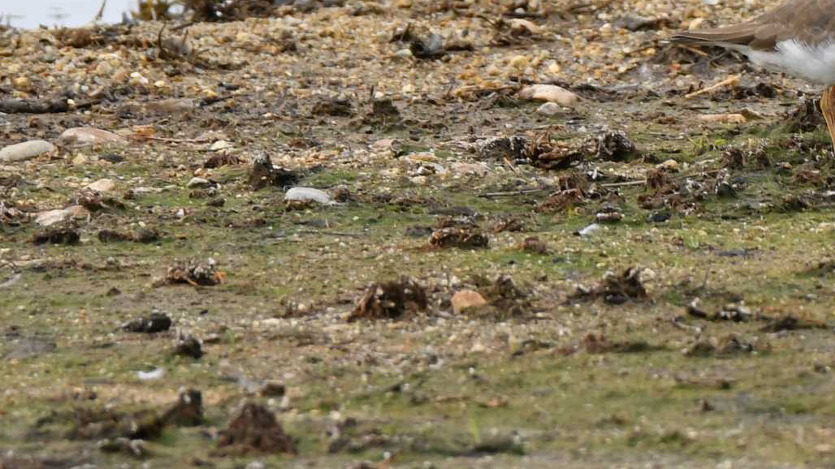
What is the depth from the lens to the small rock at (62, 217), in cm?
1202.3
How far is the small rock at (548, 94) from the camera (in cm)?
1504.7
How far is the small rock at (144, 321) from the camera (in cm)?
1005.5
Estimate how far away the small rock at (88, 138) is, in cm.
1376.6
